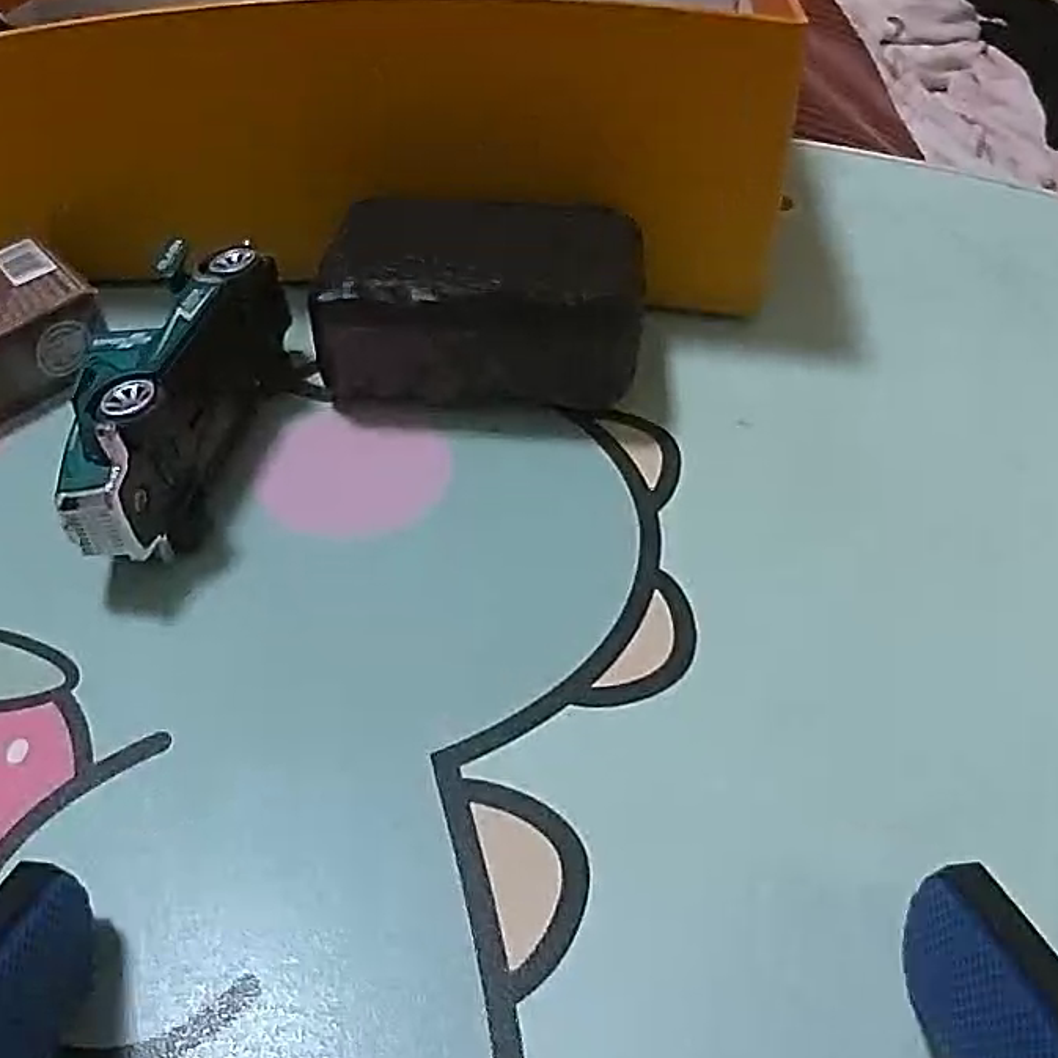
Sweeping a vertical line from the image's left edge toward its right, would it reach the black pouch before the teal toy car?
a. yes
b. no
b.
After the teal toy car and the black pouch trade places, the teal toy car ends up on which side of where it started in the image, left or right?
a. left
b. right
b.
